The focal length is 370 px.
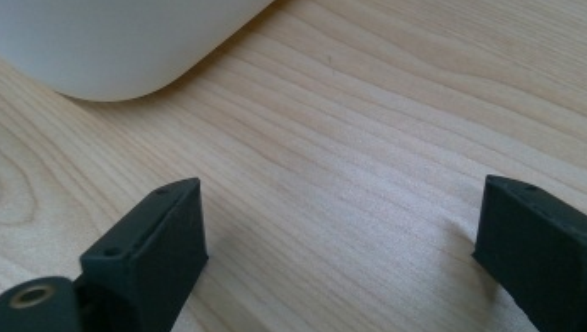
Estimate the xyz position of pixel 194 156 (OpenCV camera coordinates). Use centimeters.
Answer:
(-3.3, -0.3, 12.4)

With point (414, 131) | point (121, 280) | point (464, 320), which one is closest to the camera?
point (121, 280)

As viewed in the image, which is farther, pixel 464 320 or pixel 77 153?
pixel 77 153

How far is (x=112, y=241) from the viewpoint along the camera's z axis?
6.4 cm

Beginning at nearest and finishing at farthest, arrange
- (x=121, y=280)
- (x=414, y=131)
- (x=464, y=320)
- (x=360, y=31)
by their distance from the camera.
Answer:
(x=121, y=280), (x=464, y=320), (x=414, y=131), (x=360, y=31)

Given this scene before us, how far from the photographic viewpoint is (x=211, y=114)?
0.132 m

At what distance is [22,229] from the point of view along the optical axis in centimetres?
11.4

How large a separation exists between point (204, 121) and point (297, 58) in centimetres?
4.4

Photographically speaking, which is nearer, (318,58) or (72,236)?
(72,236)

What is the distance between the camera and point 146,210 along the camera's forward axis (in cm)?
7.5

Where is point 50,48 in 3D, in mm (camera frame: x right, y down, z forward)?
(-67, -33, 106)

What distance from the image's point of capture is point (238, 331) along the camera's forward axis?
0.096 meters

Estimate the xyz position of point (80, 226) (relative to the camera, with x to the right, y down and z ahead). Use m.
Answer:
(-0.064, 0.018, 0.113)

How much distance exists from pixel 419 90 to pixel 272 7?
7.3 cm

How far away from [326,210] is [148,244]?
0.059 meters

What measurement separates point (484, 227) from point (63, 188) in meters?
0.124

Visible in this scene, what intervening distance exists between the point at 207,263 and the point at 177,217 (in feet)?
0.116

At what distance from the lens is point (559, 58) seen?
0.138 metres

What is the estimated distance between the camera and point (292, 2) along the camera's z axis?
16.0cm

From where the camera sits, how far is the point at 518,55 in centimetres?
14.0

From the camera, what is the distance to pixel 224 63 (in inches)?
5.66

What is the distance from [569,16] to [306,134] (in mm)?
126

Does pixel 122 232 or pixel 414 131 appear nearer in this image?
pixel 122 232
